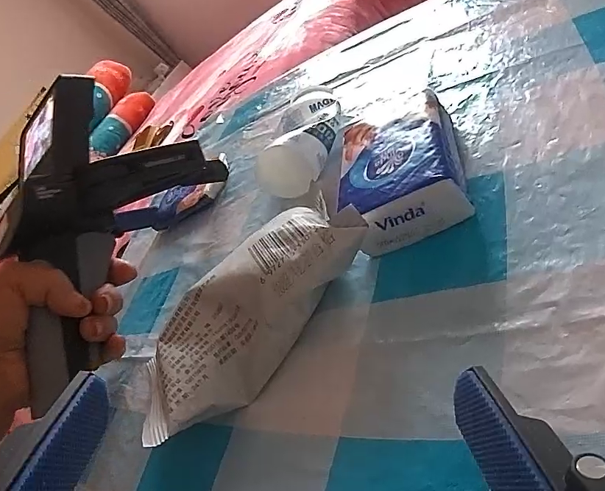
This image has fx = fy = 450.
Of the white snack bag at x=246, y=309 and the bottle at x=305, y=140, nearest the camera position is the white snack bag.
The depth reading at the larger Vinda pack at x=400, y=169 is 17.7 centimeters.
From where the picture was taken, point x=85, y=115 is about 26.5 centimeters away.
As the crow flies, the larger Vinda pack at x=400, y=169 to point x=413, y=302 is 5.3 centimeters.
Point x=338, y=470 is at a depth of 14.0 centimeters.
